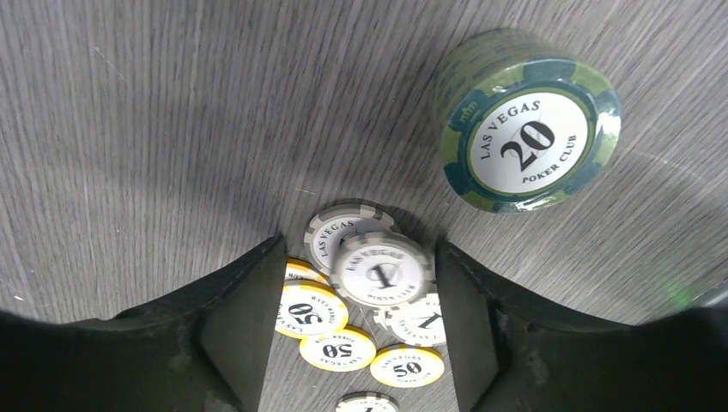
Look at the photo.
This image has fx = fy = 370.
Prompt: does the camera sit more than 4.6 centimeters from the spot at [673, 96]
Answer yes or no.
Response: Yes.

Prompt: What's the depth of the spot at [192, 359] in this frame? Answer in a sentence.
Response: From the look of it, the spot at [192, 359] is 7.2 centimeters from the camera.

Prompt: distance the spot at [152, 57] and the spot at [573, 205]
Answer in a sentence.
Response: distance from the spot at [152, 57] to the spot at [573, 205] is roughly 14.8 centimeters

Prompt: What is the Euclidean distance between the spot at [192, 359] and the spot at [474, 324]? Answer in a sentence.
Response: Between the spot at [192, 359] and the spot at [474, 324], the distance is 6.7 centimeters.

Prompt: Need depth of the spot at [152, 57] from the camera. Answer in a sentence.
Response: The estimated depth of the spot at [152, 57] from the camera is 10.8 centimeters.

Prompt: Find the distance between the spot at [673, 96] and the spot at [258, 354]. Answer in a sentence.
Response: The real-world distance between the spot at [673, 96] and the spot at [258, 354] is approximately 14.9 centimeters.

